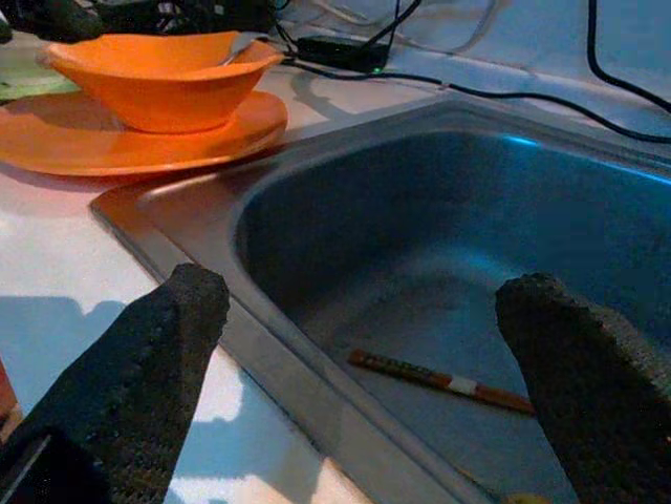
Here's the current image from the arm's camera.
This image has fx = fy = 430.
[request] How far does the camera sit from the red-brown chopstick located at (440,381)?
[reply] 36.7 cm.
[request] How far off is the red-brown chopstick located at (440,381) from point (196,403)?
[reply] Roughly 31.9 cm.
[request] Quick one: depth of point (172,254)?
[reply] Around 21.5 cm.
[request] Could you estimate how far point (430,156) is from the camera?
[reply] That's 41.8 cm.
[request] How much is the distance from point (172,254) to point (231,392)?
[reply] Estimated: 9.3 cm.
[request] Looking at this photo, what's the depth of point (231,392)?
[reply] That's 15.0 cm.
